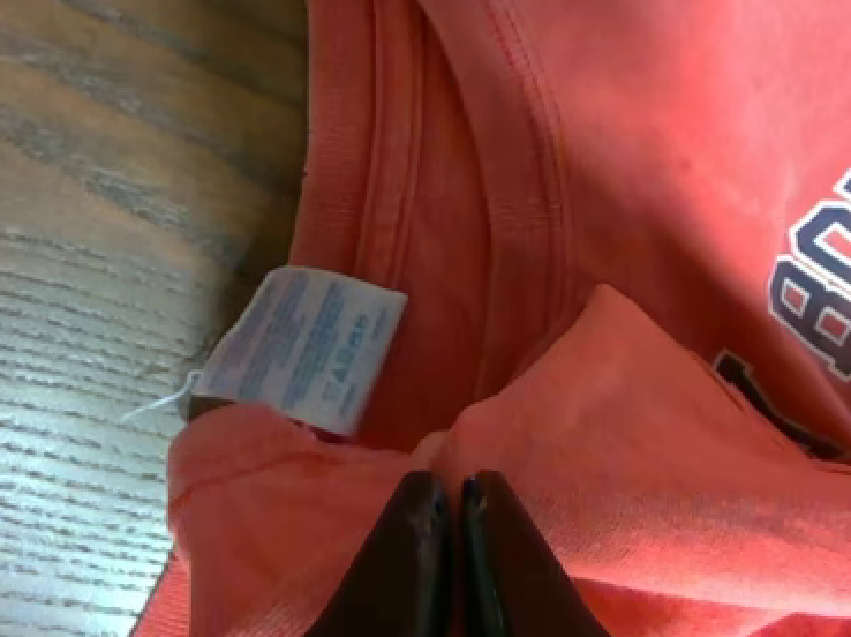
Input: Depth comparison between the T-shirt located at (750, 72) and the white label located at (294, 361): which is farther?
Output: T-shirt
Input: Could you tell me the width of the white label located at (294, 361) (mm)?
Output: 30
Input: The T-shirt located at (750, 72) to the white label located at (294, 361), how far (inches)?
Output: 4.8
